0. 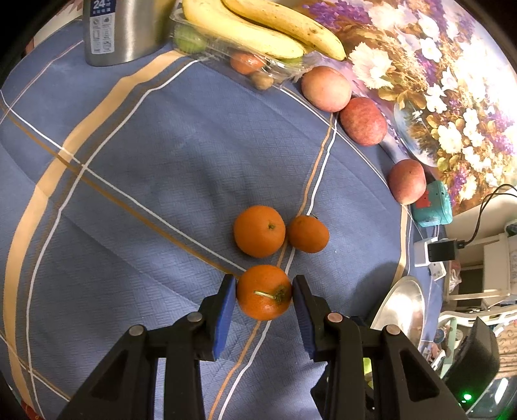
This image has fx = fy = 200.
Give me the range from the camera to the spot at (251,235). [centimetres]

approximately 13.9 cm

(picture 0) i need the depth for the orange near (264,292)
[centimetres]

approximately 10.7 cm

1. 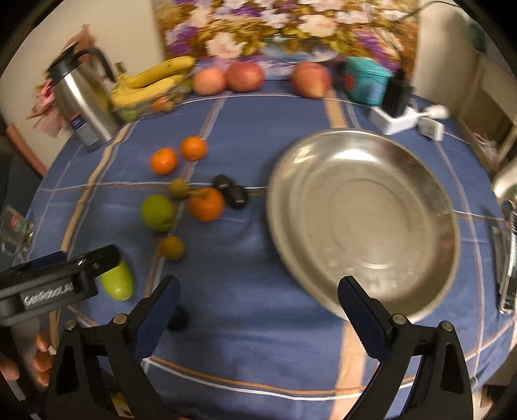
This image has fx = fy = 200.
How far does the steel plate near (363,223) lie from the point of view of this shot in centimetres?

approximately 19.5 cm

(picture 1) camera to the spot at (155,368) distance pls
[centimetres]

approximately 14.1 cm

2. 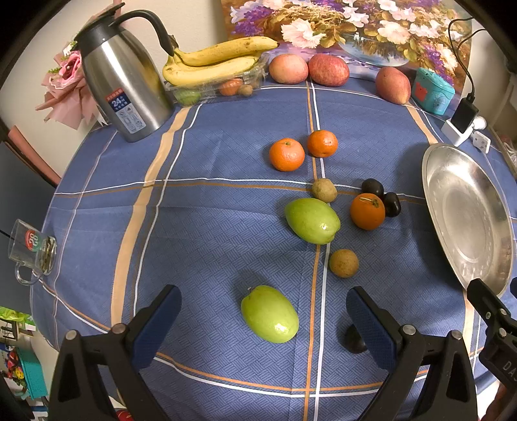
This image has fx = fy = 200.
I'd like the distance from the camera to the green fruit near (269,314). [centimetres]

approximately 13.7 cm

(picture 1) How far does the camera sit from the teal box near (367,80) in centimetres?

approximately 25.3 cm

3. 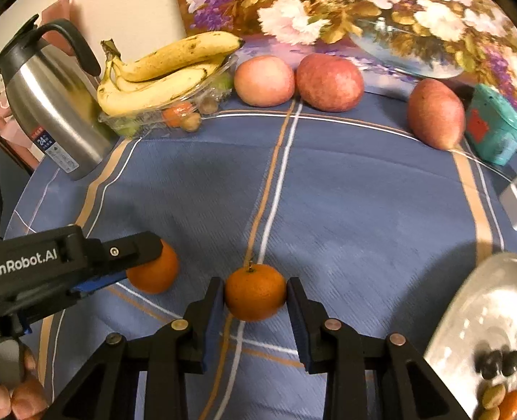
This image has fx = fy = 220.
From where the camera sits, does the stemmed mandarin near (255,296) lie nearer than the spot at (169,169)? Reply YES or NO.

YES

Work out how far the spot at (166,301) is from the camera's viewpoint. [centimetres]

approximately 14.9 cm

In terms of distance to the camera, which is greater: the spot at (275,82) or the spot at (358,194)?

the spot at (275,82)

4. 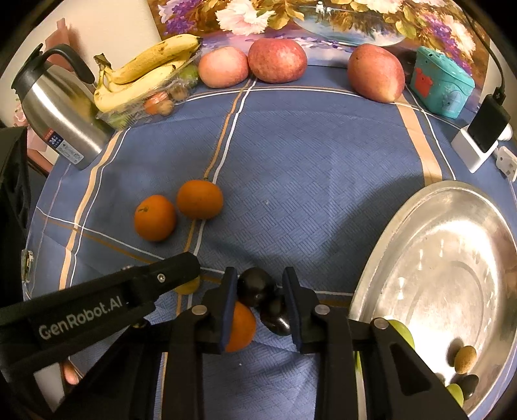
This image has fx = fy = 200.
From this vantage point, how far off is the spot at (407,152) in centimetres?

approximately 14.3 cm

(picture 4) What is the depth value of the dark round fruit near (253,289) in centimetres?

approximately 11.7 cm

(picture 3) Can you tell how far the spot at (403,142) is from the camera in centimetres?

approximately 19.1 cm

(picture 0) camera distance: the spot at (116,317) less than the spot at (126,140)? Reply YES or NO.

YES

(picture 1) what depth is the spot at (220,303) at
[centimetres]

approximately 17.3 cm

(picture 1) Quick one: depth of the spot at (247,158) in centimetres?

approximately 24.8 cm

